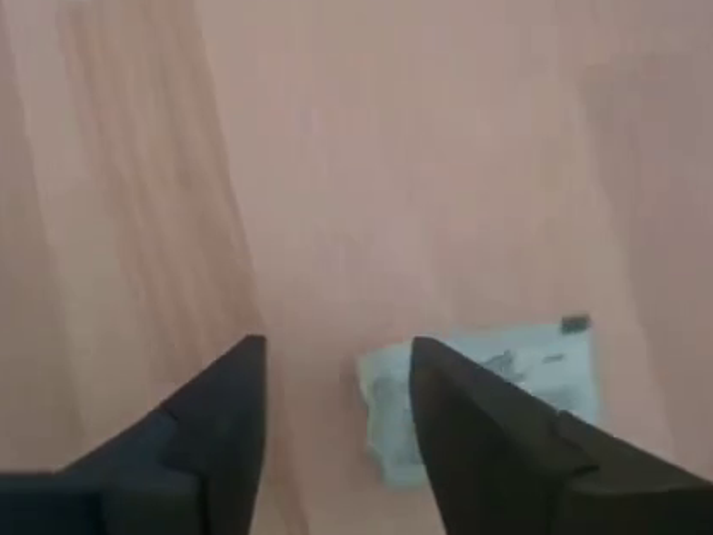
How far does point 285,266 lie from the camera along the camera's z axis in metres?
0.14

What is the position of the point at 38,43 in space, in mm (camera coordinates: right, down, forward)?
(-82, -58, 134)

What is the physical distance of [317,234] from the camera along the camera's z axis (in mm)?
141

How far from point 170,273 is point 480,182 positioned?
0.08 metres

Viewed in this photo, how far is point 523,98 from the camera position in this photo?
0.515 feet

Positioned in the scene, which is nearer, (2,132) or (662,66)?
(2,132)

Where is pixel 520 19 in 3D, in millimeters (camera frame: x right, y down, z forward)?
(44, -68, 160)

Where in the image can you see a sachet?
(545, 366)

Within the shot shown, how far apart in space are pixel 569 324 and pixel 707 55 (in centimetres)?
8.7

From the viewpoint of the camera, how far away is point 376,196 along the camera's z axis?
5.73 inches

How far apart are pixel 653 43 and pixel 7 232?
180 millimetres

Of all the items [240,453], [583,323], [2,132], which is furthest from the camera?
[583,323]

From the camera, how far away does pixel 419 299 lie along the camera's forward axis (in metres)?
0.14

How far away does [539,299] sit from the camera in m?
0.15

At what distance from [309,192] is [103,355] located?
2.56 inches

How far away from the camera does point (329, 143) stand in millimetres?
145

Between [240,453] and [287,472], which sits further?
[287,472]

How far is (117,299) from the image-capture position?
130 mm
